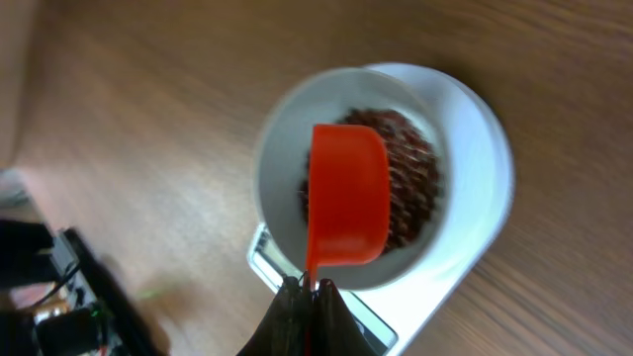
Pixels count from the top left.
Say how far the surface at (27, 64) is from the surface at (450, 237).
Answer:
90.7 cm
Pick the nearer of the surface at (385, 300) and the surface at (450, 237).
Answer:
the surface at (450, 237)
Can you tell how far the surface at (297, 63) is from the camera?
Answer:
29.6 cm
Checking: how far is the surface at (407, 157) from my camera right now?
Answer:
19.3 cm
Next: the surface at (27, 64) or the surface at (615, 302), which is closer to the camera?
Answer:
the surface at (615, 302)
Camera distance of the surface at (98, 103)?
Answer:
51.2 cm
